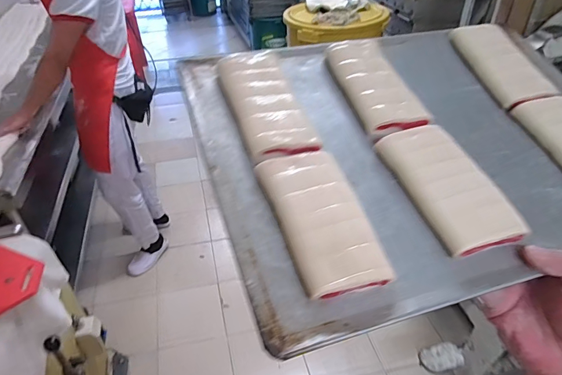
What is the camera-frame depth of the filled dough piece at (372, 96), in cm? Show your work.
Opposite edges: (338, 43), (403, 130)
Actual span across the line of sight ≈ 12.0 cm
Span in pixels = √((403 − 338)² + (130 − 43)²) = 109 px
Focal length ≈ 380 px
Distance from the camera = focal length × actual span / span in pixels = 380 × 12.0 / 109 = 41.8 cm
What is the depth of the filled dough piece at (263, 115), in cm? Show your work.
Opposite edges: (245, 53), (287, 155)
Actual span across the line of sight ≈ 11.1 cm
Span in pixels = √((287 − 245)² + (155 − 53)²) = 110 px
Distance from the camera = focal length × actual span / span in pixels = 380 × 11.1 / 110 = 38.3 cm
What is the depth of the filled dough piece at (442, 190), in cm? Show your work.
Opposite edges: (409, 128), (495, 246)
Actual span across the line of sight ≈ 13.2 cm
Span in pixels = √((495 − 409)² + (246 − 128)²) = 146 px
Distance from the camera = focal length × actual span / span in pixels = 380 × 13.2 / 146 = 34.4 cm
